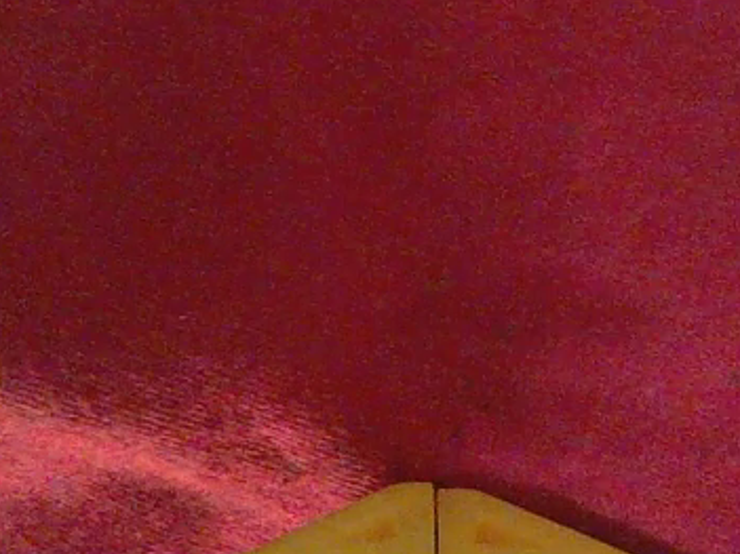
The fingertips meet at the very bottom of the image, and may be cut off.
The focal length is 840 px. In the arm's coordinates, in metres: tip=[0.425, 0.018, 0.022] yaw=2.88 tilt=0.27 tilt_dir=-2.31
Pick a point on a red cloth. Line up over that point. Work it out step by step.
Red cloth: pixel (488, 97)
Going straight down, the gripper lands at: (421, 483)
Offset right in the image ≈ 0.007 m
Offset up in the image ≈ 0.047 m
Image right, in the arm's axes = (cos(yaw), sin(yaw)) = (cos(2.88), sin(2.88)) = (-0.966, 0.259)
Image up, in the arm's axes = (-sin(yaw), cos(yaw)) = (-0.259, -0.966)
Move = offset right × image right + offset up × image up = 0.007 × (-0.966, 0.259) + 0.047 × (-0.259, -0.966) = (-0.019, -0.044) m
Target = tip + move = (0.425, 0.018) + (-0.019, -0.044) = (0.406, -0.026) m
Distance to move = √((-0.019)² + (-0.044)²) = 0.048 m
Lined up before the move (within 0.02 m)? 0.048 ≥ 0.02, so no
